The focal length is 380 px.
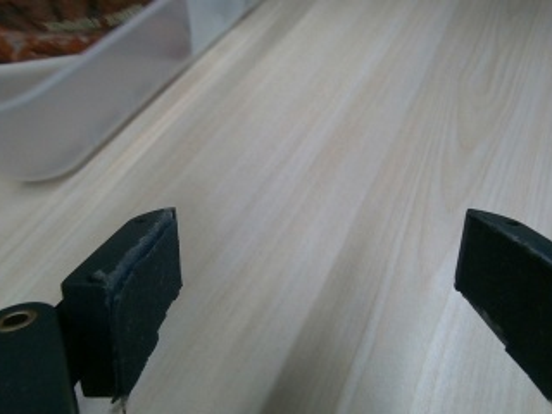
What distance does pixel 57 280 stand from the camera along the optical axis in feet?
0.478

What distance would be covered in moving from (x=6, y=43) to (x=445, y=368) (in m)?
0.243

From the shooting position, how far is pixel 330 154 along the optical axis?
19.0 centimetres

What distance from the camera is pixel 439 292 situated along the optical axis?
0.505 feet

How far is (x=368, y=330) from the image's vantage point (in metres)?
0.144

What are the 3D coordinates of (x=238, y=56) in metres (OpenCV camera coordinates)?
(-0.022, -0.091, 0.225)

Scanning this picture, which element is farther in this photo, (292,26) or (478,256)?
(292,26)

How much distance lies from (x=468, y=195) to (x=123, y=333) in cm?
17.2

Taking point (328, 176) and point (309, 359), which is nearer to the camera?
point (309, 359)

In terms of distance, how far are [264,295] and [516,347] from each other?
9.1 cm

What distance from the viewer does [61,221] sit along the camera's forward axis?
159 millimetres

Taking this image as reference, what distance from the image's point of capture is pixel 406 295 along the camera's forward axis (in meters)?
0.152

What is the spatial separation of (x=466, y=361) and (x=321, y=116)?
134 millimetres

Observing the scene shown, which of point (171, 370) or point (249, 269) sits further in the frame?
point (249, 269)

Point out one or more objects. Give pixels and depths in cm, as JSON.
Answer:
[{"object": "tub", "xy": [31, 130], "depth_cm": 13.6}]

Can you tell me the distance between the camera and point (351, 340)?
14.1 centimetres

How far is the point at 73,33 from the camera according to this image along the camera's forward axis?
17.8cm

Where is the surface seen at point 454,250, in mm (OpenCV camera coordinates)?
(80, 20, 165)
